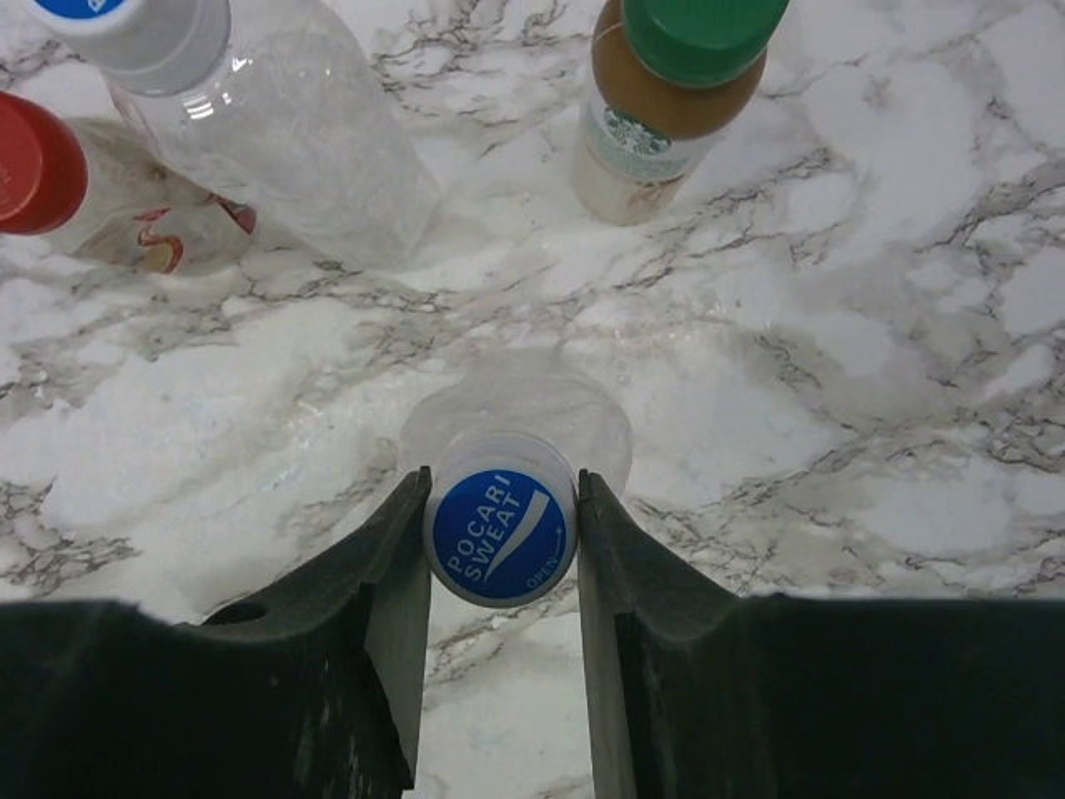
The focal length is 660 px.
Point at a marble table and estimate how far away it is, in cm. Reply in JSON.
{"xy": [866, 333], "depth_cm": 32.9}
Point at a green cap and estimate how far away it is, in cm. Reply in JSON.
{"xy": [708, 30], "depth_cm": 15.7}
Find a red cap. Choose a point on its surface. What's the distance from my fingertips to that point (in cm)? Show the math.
Where the fingertips would meet: at (511, 490), depth ≈ 14.9 cm
Red cap: at (25, 158), depth ≈ 18.4 cm
Forward = object depth - fingertip depth = 18.4 - 14.9 = 3.5 cm
Right of the fingertips ≈ -14.0 cm
Down from the fingertips ≈ -8.9 cm
Distance = sqrt(forward^2 + right^2 + down^2) = sqrt(3.5^2 + (-14.0)^2 + (-8.9)^2) = 17.0 cm
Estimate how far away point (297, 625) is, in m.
0.07
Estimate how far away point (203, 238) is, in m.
0.31
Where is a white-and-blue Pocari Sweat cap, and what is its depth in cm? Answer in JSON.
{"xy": [500, 536], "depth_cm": 12.4}
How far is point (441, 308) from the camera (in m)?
0.33
